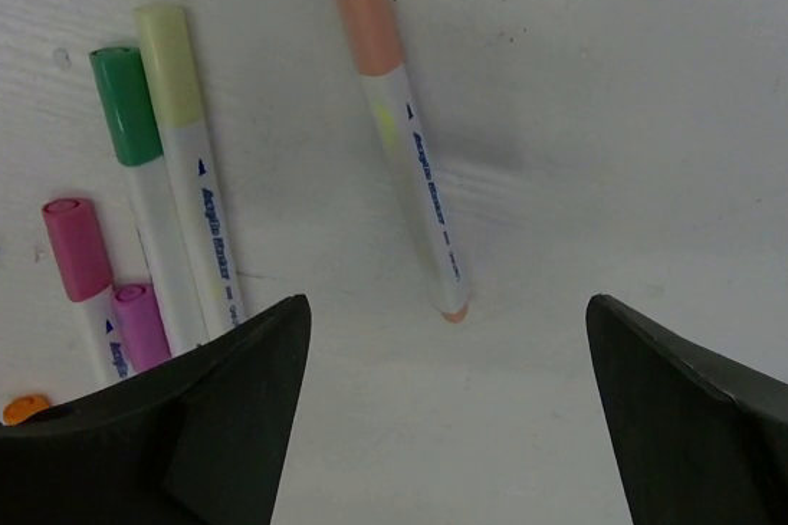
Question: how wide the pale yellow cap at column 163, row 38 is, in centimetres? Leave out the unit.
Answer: 1.2

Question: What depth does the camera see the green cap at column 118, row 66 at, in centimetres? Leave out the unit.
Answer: 14.6

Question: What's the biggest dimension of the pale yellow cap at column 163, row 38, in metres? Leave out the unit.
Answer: 0.032

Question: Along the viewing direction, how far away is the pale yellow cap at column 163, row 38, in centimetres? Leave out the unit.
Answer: 14.6

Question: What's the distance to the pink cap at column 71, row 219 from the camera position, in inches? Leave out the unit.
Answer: 6.5

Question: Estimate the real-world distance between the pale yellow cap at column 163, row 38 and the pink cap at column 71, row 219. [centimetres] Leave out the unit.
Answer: 6.3

